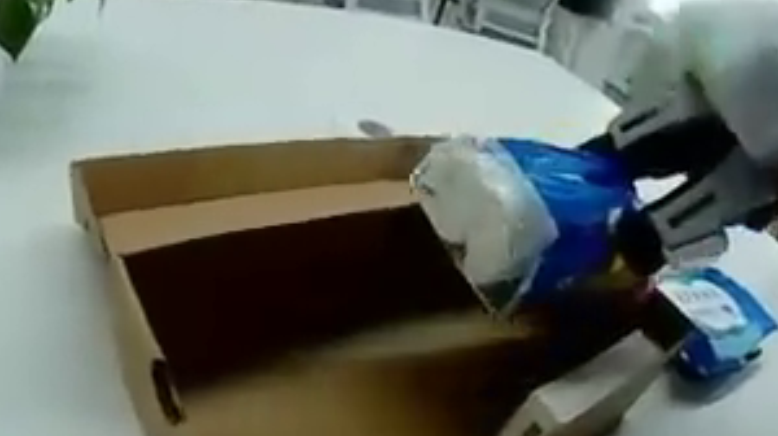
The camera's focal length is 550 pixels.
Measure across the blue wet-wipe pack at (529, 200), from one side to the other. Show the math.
True span: about 7.5 cm
Opposite edges: (504, 138), (565, 287)
Span in pixels = sqrt((565 - 504)^2 + (287 - 138)^2) = 161 px
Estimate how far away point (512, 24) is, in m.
3.04
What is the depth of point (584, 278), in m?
0.24
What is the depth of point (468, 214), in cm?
24.8
